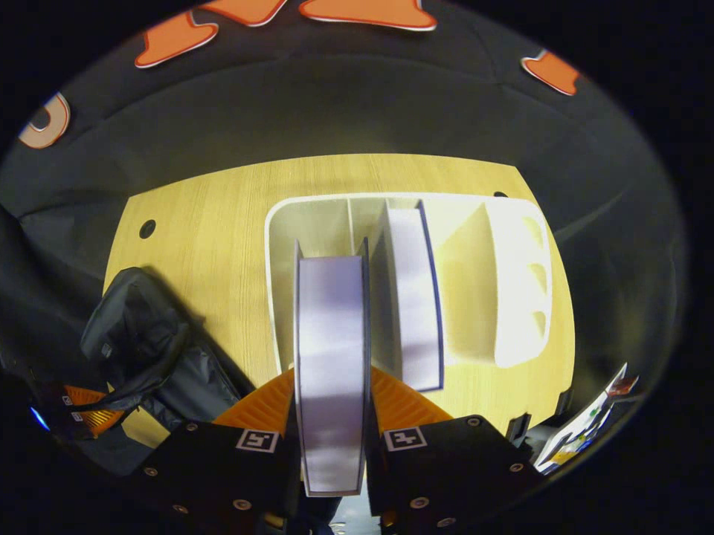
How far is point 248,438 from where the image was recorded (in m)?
0.056

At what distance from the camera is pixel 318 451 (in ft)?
0.279

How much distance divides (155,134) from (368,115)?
0.378 meters

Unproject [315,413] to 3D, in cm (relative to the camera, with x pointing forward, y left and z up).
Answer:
(9.4, 1.7, -8.0)

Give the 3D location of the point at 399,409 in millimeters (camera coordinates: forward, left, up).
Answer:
(91, -22, -73)

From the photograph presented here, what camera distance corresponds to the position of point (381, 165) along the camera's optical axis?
48.8cm

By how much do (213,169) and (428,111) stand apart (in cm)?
46.5

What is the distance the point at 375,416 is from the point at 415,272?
11.8cm

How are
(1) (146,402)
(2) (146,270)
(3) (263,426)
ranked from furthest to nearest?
(2) (146,270)
(1) (146,402)
(3) (263,426)

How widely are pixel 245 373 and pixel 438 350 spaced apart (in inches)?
13.74

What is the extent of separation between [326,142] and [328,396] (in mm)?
469

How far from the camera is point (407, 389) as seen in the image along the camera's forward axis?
11.0 cm

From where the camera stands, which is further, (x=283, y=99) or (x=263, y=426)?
(x=283, y=99)

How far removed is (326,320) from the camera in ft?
0.366

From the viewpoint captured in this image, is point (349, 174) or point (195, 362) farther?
point (349, 174)

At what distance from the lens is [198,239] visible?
0.409 metres

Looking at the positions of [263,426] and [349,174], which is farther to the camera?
[349,174]

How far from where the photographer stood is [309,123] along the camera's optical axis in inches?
13.17

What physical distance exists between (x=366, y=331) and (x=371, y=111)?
38.1cm

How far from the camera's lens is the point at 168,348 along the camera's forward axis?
0.916 feet

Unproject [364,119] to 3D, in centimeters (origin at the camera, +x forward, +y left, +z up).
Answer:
(33.4, -2.3, 28.7)

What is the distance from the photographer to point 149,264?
1.258ft

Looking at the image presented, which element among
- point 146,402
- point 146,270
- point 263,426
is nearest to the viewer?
point 263,426
